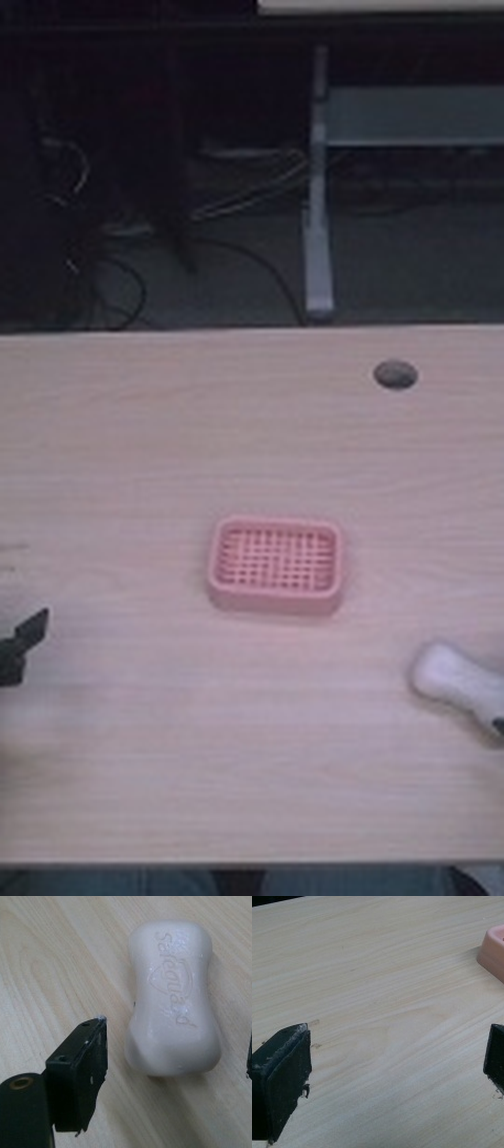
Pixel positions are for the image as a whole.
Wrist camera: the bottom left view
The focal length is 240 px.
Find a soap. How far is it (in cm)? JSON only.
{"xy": [173, 1000], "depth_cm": 12.2}
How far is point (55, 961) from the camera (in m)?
0.161
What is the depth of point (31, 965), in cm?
16.0
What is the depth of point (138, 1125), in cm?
13.1
